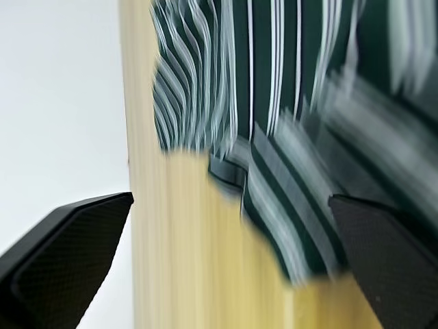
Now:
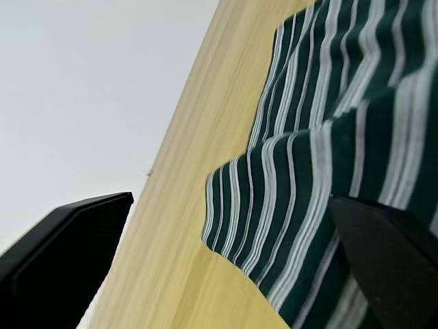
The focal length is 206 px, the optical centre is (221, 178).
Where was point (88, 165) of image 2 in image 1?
[66, 167]
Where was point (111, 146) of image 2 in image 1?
[78, 145]
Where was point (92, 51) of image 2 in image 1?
[27, 72]
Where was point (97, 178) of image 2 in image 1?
[79, 175]
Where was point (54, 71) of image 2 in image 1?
[4, 100]
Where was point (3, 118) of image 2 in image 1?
out of view
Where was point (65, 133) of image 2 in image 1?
[35, 148]
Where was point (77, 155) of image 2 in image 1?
[54, 162]
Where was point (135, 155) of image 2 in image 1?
[102, 146]
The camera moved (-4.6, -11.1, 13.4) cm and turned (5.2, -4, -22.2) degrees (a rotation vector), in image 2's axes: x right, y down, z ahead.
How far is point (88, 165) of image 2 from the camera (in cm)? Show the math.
Same point in image 1: (66, 167)
Lens distortion: small
Corrected for the turn = (66, 167) rotated by (-5.2, 4, 22.2) degrees = (100, 134)
Shift in y = 134 − 165 = -31 px
Pixels from centre = 134 − 178 = -44 px
Depth = (focal length × move down − pixels from centre × move ahead) ÷ shift = (206 × (-11.1) − (-44) × 13.4) ÷ (-31) = (-2286.6 − (-589.6)) ÷ (-31) = -1697 ÷ (-31) = 54.7 cm
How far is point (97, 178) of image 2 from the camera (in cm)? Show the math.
Same point in image 1: (79, 175)
Lens distortion: small
Corrected for the turn = (79, 175) rotated by (-5.2, 4, 22.2) degrees = (107, 145)
Shift in y = 145 − 178 = -33 px
Pixels from centre = 145 − 178 = -33 px
Depth = (focal length × move down − pixels from centre × move ahead) ÷ shift = (206 × (-11.1) − (-33) × 13.4) ÷ (-33) = (-2286.6 − (-442.2)) ÷ (-33) = -1844.4 ÷ (-33) = 55.9 cm
